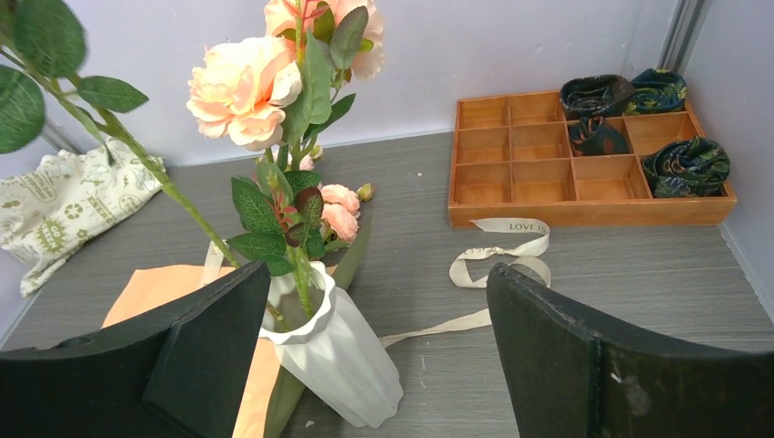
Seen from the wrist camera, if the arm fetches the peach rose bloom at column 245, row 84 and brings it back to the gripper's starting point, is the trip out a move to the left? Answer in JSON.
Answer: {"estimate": "yes"}
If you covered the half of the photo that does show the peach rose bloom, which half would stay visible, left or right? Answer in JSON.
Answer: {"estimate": "right"}
